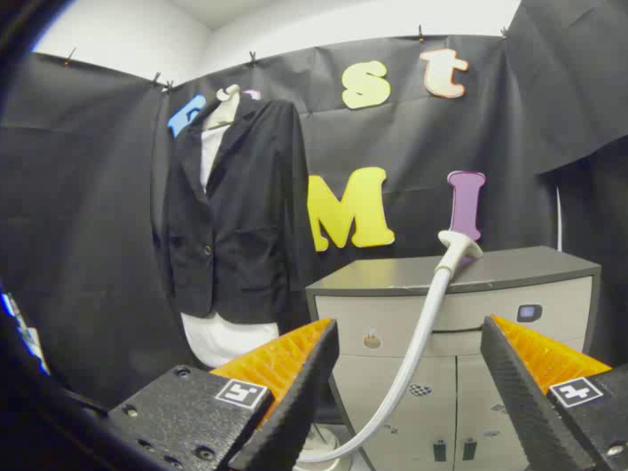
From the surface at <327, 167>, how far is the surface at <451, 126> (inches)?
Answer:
Approximately 19.4 in.
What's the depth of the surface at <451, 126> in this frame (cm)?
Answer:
Approximately 88.5 cm.
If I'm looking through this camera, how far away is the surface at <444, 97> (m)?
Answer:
Approximately 0.872 m.
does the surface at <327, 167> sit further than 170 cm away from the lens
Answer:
No.
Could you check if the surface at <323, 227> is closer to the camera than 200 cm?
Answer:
Yes.
